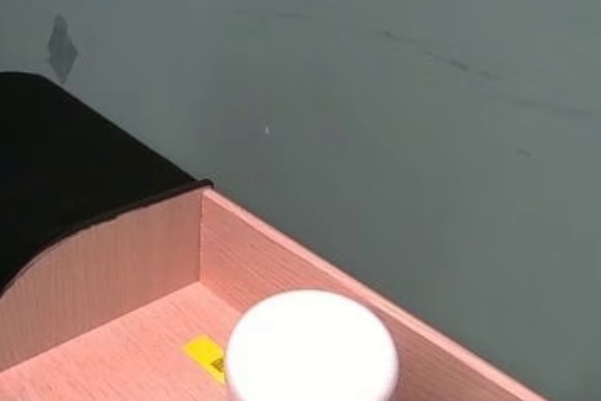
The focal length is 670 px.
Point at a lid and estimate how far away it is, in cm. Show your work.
Location: (310, 356)
Edges: (228, 390), (393, 390)
Apparent size = 393 − 228 = 165 px
Physical size ≈ 3.0 cm
Depth = focal length × physical size ÷ apparent size = 670 × 3.0 ÷ 165 = 12.2 cm
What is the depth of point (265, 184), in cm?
54.7
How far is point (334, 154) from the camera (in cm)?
47.7
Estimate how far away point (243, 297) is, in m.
0.316
